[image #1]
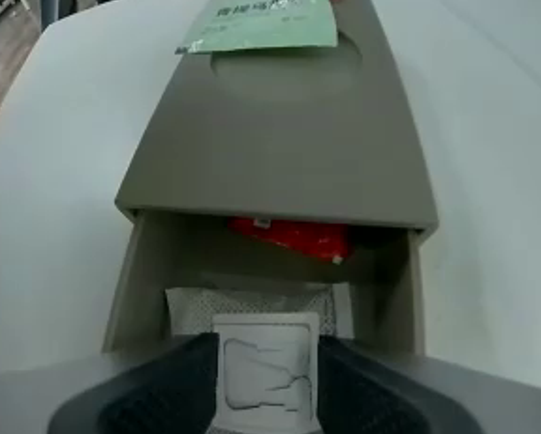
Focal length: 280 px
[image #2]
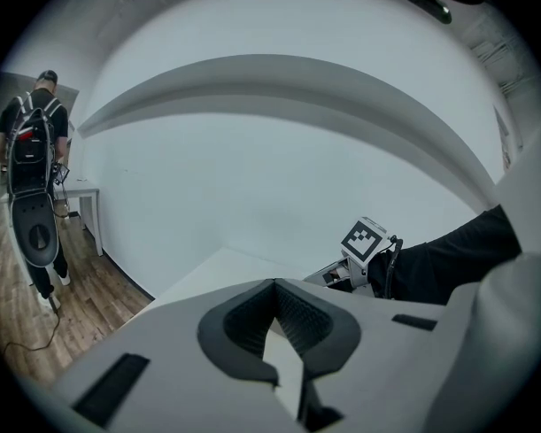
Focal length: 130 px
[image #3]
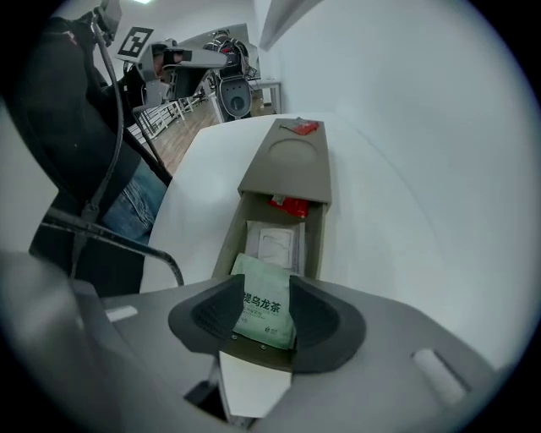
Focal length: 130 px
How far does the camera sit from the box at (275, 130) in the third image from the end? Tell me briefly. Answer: Approximately 11.3 cm.
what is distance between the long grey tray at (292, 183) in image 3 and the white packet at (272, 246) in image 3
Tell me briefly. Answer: Approximately 9.1 cm.
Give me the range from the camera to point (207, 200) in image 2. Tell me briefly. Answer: Maybe 54.1 cm.
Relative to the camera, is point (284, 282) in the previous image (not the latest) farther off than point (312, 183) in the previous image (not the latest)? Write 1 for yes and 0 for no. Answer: 0
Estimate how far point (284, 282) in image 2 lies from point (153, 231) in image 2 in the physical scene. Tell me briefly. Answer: Somewhere around 88.8 cm.
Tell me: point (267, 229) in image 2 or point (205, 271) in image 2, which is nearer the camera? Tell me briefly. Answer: Point (205, 271) in image 2 is in front.
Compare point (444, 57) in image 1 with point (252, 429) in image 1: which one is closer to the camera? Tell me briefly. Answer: Point (252, 429) in image 1, it seems.
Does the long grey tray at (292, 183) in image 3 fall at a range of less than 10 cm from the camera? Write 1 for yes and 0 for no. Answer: 0
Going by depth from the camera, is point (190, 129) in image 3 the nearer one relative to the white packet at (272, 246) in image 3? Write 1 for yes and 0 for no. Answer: 0
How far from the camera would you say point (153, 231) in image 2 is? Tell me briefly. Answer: 64.4 cm or so.
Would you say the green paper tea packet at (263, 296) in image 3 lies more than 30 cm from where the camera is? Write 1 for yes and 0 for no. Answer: 0
